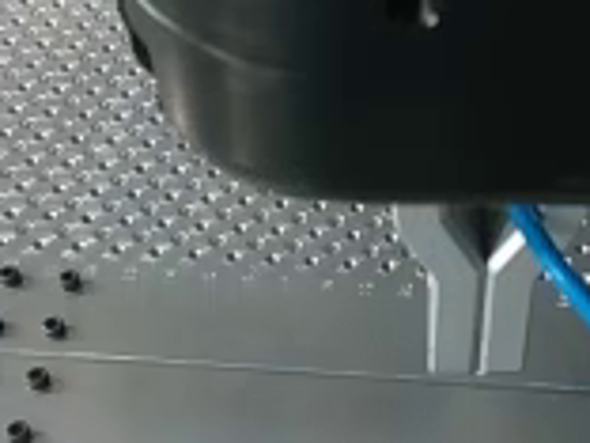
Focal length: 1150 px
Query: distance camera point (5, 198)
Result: 62.9 cm
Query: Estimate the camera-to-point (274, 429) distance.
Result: 51.9 cm
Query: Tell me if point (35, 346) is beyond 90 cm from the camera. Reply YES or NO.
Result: NO
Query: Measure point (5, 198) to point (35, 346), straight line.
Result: 10.4 cm
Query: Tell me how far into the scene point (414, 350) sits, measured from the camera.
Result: 54.6 cm
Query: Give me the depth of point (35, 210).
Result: 62.2 cm
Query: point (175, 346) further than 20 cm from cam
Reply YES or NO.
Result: YES
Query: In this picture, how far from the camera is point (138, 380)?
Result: 54.2 cm
